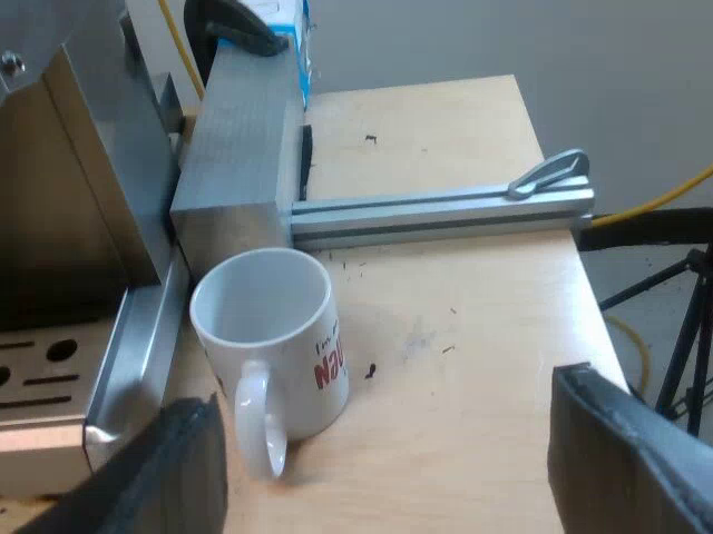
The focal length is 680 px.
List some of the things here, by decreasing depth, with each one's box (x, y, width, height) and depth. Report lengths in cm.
black clamp: [184, 0, 105, 85]; 67.6 cm
metal carabiner: [507, 149, 82, 51]; 54.4 cm
aluminum rail: [291, 176, 303, 74]; 53.2 cm
silver metal box: [170, 43, 134, 236]; 49.2 cm
silver coffee machine: [0, 0, 189, 495]; 46.1 cm
white mug: [189, 248, 160, 230]; 45.0 cm

